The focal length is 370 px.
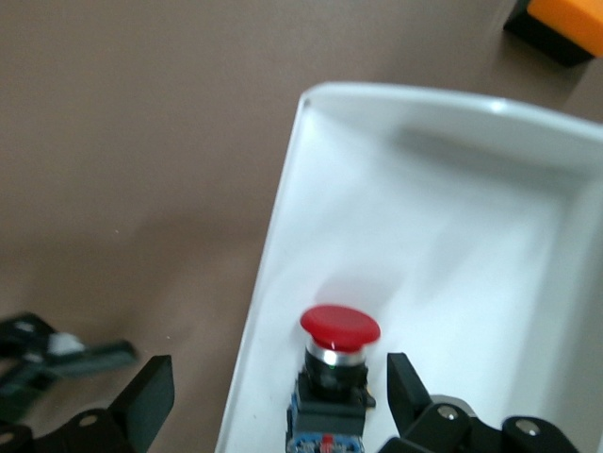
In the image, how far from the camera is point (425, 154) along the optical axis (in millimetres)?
196

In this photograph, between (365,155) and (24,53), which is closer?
(365,155)

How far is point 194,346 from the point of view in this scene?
13.77 inches

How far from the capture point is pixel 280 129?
0.33 metres

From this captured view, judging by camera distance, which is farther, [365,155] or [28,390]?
[28,390]

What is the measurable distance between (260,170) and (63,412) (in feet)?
1.00

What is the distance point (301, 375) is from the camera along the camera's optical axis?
0.19 meters

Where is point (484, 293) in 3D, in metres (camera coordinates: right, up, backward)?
(0.108, -0.039, -0.217)

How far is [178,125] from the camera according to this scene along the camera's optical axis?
0.32 m

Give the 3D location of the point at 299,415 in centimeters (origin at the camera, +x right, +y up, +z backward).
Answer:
(-0.2, -8.8, -16.9)

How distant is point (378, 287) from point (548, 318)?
99 millimetres

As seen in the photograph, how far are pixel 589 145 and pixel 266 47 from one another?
25.5 centimetres

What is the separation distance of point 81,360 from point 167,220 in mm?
131

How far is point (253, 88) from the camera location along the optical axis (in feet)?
1.06

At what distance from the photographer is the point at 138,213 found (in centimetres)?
33.2

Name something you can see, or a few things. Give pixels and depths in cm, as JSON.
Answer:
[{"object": "drawer wall", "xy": [283, 217], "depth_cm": 19.0}, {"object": "button", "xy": [339, 328], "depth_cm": 16.8}]

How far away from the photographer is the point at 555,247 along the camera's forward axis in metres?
0.21

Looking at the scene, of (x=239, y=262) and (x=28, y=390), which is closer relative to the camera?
(x=28, y=390)
